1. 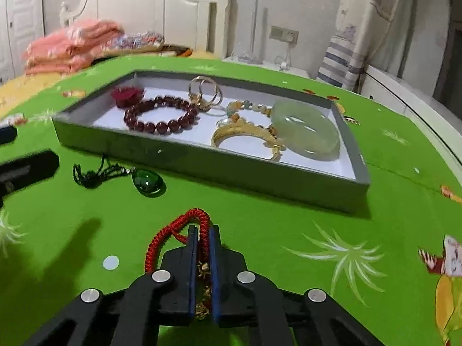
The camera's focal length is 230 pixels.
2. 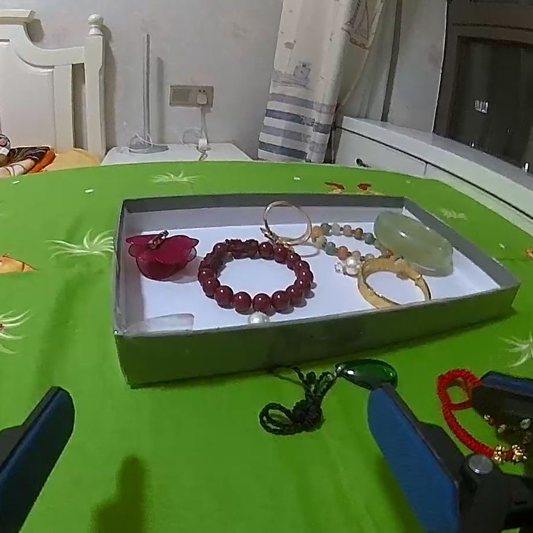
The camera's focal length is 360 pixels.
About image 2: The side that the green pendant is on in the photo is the right.
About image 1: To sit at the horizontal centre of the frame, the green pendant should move right.
